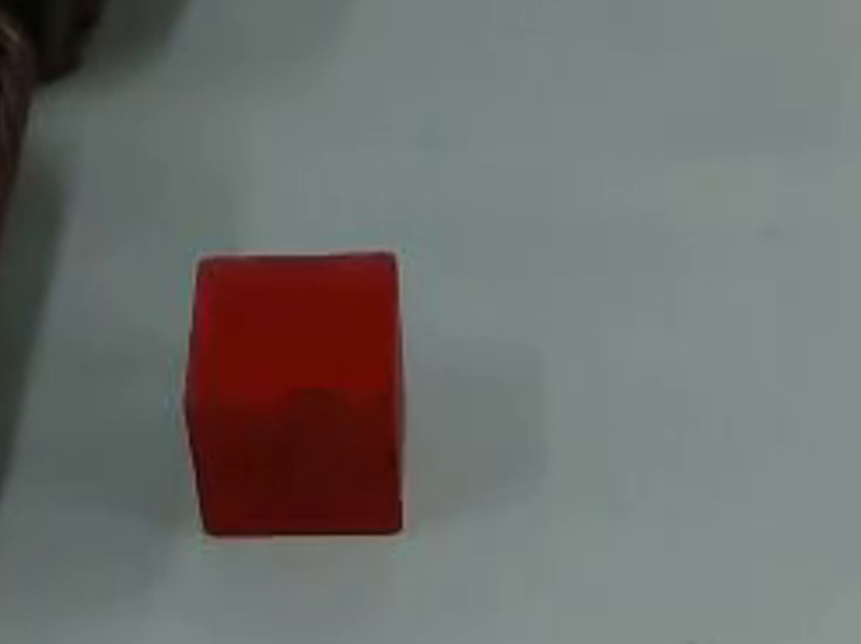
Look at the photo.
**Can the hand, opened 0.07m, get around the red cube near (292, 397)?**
yes

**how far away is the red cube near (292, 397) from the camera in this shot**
48.3cm

